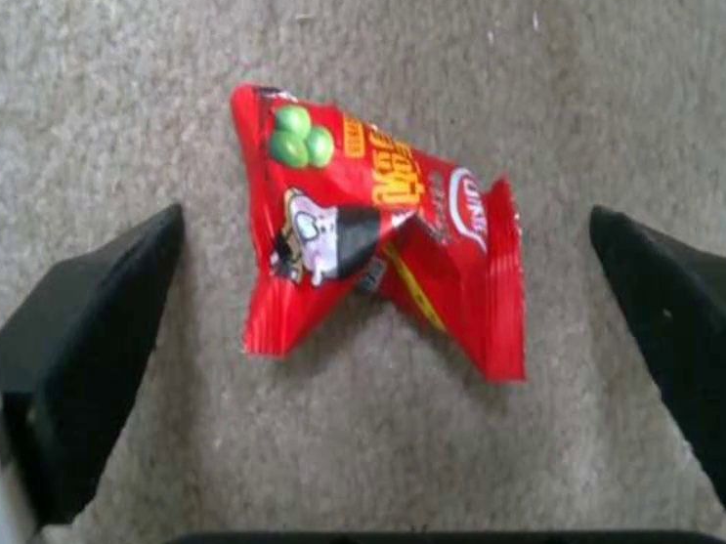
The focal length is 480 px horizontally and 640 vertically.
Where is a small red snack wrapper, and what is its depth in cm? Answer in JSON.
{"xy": [356, 208], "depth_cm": 10.3}
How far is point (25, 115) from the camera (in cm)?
12.2
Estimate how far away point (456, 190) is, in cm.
11.3
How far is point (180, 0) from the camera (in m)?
0.129
